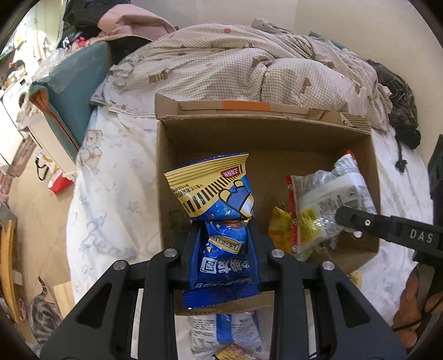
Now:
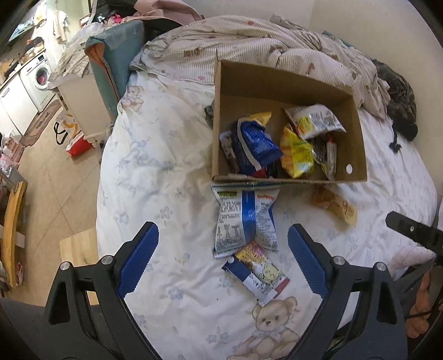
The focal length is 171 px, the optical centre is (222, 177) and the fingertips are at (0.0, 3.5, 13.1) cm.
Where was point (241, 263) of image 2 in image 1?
out of view
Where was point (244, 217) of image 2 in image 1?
[219, 336]
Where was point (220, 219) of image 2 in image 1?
[194, 333]
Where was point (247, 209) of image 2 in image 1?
[222, 330]
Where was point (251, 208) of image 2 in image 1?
[227, 329]
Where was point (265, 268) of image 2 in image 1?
out of view
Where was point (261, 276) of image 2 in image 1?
out of view
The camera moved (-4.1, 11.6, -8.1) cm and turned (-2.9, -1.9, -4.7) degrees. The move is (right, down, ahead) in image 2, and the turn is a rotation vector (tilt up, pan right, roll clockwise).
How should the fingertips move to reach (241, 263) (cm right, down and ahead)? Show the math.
Same point in image 1: out of view, so can't triangulate
Depth ≈ 21.2 cm
Right of the camera ≈ 2.6 cm
Down from the camera ≈ 11.7 cm
From the fingertips = (right, down, depth) - fingertips = (2.6, 11.7, 21.2) - (0.0, 3.5, 13.1) = (2.6, 8.2, 8.1) cm
Would the fingertips close on that exact spot? no
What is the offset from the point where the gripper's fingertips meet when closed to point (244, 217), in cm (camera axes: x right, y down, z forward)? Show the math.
Same point in image 1: (219, 336)
Lens distortion: too large to triangulate
Depth ≈ 21.4 cm
Right of the camera = (x - centre x) · depth / focal length = (244 - 222) · 21.4 / 171 = 2.8 cm
Down from the camera = (y - centre y) · depth / focal length = (217 - 177) · 21.4 / 171 = 5.0 cm
From the fingertips = (right, down, depth) - fingertips = (2.8, 5.0, 21.4) - (0.0, 3.5, 13.1) = (2.8, 1.5, 8.3) cm
Would the fingertips close on that exact spot? no
